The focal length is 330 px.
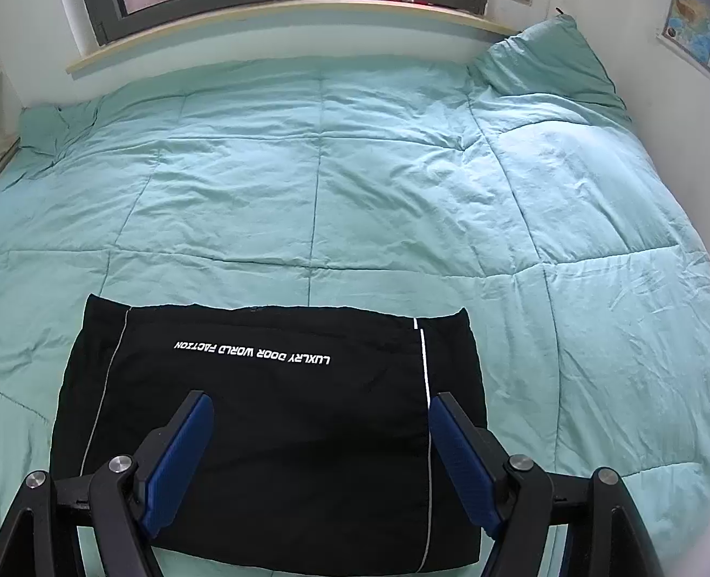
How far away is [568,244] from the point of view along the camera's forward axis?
420mm

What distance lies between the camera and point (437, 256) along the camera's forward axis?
48.8cm

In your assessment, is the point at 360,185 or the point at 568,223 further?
the point at 360,185

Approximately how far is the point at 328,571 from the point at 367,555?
0.136 ft

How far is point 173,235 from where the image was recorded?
1.595 feet

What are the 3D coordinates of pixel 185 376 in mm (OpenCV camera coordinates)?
(-198, 103, 343)

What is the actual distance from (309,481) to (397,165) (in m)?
0.52

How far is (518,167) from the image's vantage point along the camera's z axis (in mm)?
517

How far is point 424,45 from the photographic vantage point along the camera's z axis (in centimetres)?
72.5

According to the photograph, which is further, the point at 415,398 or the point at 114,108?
the point at 114,108

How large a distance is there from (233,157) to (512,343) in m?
0.59

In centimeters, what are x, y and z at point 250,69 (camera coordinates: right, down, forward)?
(-26.6, -60.2, 72.9)

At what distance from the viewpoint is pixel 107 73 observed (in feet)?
2.30

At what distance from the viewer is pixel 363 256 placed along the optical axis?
0.48 meters

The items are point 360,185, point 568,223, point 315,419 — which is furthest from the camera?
point 360,185

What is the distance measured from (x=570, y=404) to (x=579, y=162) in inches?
15.77

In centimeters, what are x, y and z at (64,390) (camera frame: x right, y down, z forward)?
(-38.4, 13.3, 29.9)

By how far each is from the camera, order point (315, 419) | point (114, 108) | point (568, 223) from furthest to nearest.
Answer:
point (114, 108) → point (568, 223) → point (315, 419)

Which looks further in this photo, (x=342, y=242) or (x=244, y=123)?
(x=244, y=123)

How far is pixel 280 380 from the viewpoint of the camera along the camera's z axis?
34.8cm

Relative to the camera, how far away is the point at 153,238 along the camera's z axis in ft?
1.58

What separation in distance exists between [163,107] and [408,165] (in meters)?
0.68

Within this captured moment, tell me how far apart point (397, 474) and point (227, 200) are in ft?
1.61
